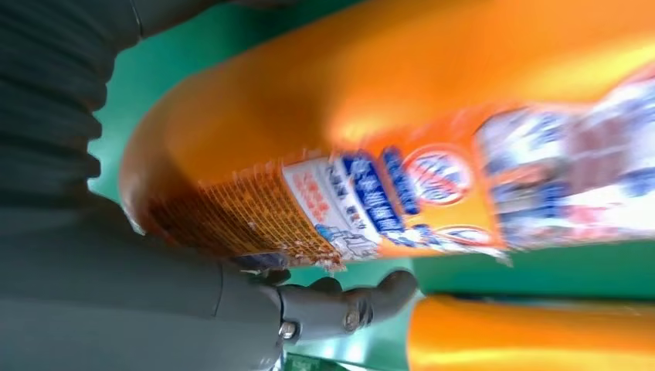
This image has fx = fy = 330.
Is pixel (654,262) less than 30 cm away from where the picture was taken?
Yes.
